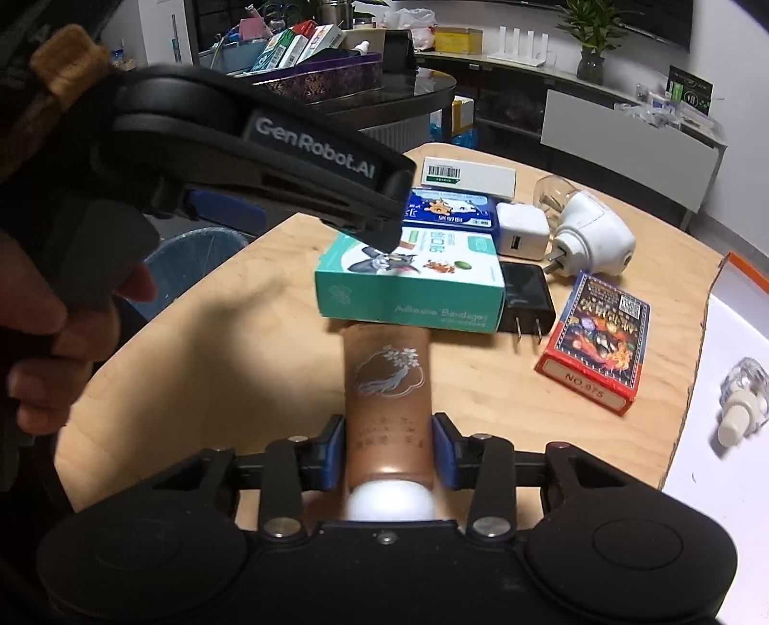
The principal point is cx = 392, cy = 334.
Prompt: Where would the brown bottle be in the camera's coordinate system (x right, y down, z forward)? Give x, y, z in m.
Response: (0.000, 0.021, 0.153)

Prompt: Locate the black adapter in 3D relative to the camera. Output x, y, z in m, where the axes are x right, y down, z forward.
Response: (0.082, -0.025, 0.199)

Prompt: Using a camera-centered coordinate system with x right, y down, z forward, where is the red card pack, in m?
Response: (0.120, 0.000, 0.178)

